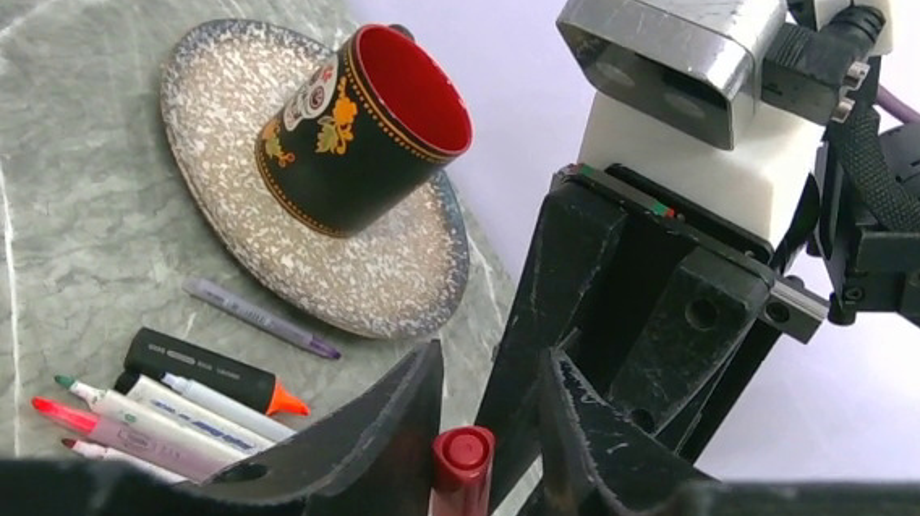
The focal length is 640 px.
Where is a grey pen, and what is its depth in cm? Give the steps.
Location: (224, 300)
Edge pixels: (184, 280), (338, 357)
Apparent size = √((338 − 184)² + (357 − 280)²) = 172 px
Physical size ≈ 10.4 cm
Distance from the camera = focal length × physical size / apparent size = 640 × 10.4 / 172 = 38.7 cm
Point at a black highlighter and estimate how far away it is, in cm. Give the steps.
Location: (156, 353)
Edge pixels: (130, 346), (307, 409)
Apparent size = √((307 − 130)² + (409 − 346)²) = 188 px
Physical size ≈ 9.9 cm
Distance from the camera = focal length × physical size / apparent size = 640 × 9.9 / 188 = 33.7 cm
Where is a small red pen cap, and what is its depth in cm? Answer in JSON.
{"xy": [462, 450], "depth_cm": 12.4}
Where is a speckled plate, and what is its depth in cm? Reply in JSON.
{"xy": [386, 283], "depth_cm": 48.1}
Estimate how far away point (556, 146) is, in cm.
65.4
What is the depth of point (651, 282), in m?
0.17
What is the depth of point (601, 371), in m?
0.19
